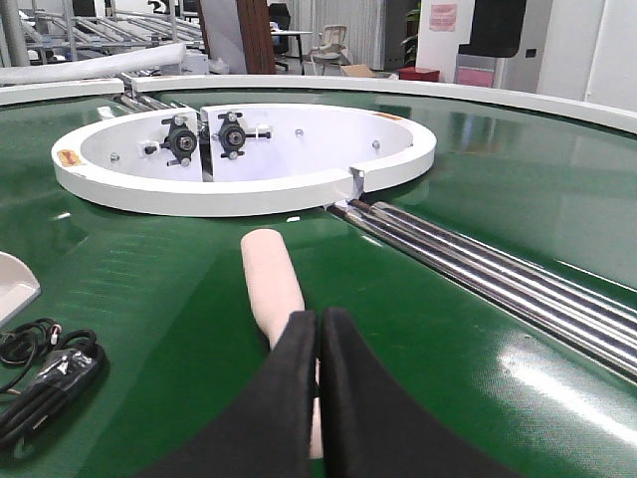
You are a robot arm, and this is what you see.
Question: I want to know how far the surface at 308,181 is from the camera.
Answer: 25.1 inches

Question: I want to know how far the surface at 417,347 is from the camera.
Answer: 15.4 inches

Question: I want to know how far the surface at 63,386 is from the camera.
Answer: 12.7 inches

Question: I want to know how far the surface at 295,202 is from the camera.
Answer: 24.5 inches

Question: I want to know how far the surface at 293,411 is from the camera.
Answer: 2.9 inches

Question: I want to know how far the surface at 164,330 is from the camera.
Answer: 16.1 inches

